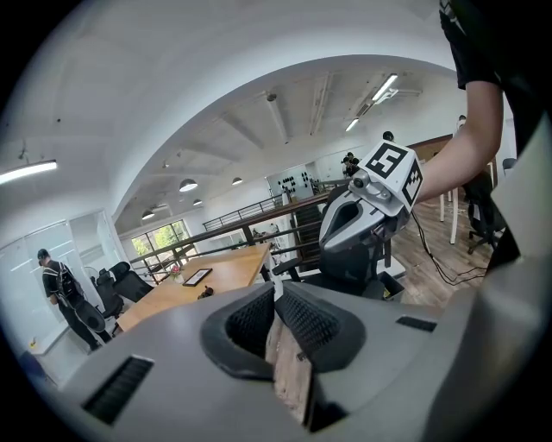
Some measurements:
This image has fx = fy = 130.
the surface at 236,142 distance from viewpoint (meters): 4.5
relative depth the surface at 228,135 wrt the surface at 370,161 (meters): 3.6
the surface at 360,182 depth (from camera) (meters): 0.2
